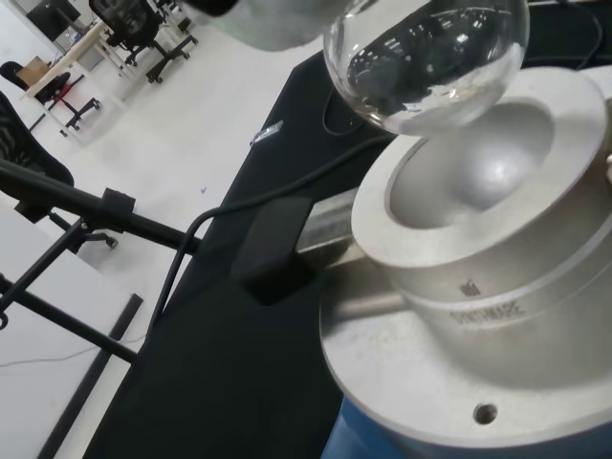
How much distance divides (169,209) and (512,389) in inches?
113.02

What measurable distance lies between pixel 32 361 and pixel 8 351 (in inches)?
3.88

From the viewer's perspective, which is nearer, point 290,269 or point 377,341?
point 377,341

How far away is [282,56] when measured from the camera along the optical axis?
3.476 m

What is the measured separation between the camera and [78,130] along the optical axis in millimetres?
5855

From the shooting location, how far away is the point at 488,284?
14.6 cm

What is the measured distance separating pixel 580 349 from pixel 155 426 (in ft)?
1.067

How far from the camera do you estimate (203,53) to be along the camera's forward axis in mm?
4919

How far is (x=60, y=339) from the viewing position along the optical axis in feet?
7.056

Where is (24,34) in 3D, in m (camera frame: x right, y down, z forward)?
(-2.553, -1.761, 5.297)

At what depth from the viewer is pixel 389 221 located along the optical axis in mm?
169

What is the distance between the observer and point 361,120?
517 mm

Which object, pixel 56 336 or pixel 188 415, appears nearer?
pixel 188 415

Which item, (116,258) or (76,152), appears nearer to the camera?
(116,258)

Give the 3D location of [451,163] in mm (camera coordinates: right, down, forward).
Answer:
(45, -21, 185)

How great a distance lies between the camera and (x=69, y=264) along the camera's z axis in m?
2.204

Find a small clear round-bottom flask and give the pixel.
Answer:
[426, 59]

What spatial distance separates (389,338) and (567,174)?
0.071 meters
